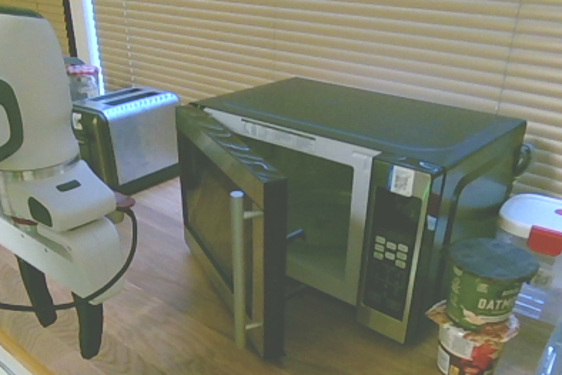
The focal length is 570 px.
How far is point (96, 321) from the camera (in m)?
0.595
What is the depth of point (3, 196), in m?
0.516
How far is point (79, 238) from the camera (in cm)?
50.3
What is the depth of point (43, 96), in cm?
48.0
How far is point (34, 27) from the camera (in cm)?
46.3
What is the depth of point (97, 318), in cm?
59.4
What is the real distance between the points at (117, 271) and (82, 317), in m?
0.077
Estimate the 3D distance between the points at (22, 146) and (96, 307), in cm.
18.2
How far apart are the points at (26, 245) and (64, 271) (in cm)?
7.0
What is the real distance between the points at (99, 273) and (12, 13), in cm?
22.3
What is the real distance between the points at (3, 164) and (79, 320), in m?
0.173
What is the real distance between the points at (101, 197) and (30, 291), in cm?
19.6
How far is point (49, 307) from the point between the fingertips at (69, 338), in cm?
4.6
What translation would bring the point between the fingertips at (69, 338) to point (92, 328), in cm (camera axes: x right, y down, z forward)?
4.1, -1.7, -5.2
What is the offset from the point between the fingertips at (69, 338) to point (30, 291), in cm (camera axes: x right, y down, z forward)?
-4.2, -5.4, -0.4
